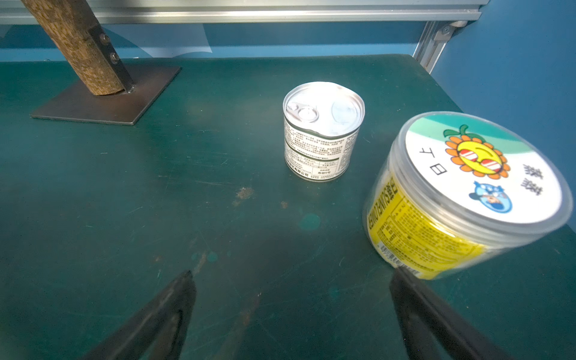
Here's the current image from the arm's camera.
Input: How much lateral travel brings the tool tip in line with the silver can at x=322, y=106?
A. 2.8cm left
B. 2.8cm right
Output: B.
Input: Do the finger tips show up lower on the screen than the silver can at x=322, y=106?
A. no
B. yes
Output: B.
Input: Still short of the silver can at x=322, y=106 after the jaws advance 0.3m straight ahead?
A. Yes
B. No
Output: B.
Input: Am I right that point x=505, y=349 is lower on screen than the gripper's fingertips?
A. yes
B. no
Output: A.
